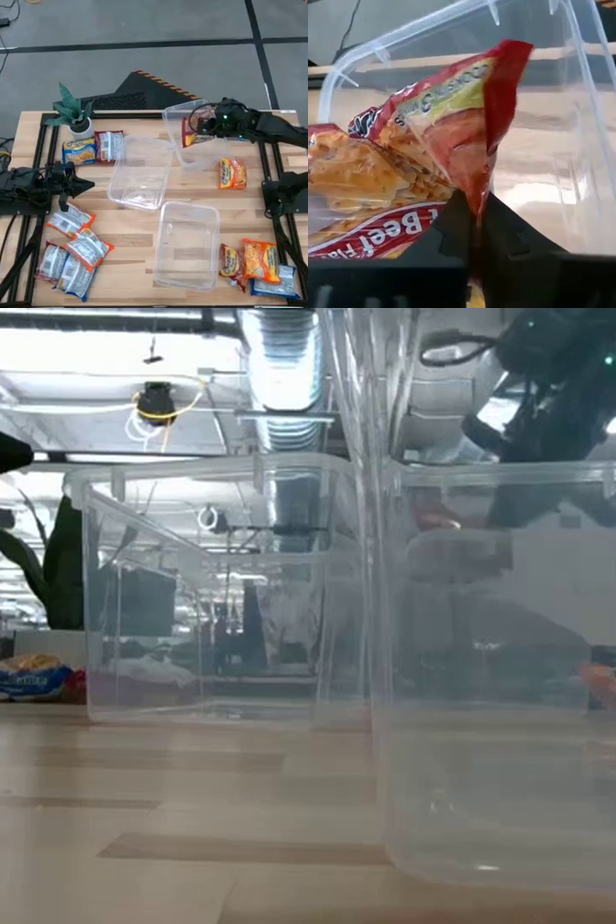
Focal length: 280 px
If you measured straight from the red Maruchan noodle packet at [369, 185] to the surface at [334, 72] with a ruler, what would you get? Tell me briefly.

That's roughly 5.6 in.

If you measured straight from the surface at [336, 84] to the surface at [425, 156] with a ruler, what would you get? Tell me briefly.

That's roughly 5.8 in.

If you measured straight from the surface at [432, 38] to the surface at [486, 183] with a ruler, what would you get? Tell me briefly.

That's roughly 6.3 in.

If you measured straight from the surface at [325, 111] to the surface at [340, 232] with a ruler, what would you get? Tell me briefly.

That's roughly 4.7 in.

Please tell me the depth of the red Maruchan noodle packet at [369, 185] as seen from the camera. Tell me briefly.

It's roughly 4.3 in from the lens.

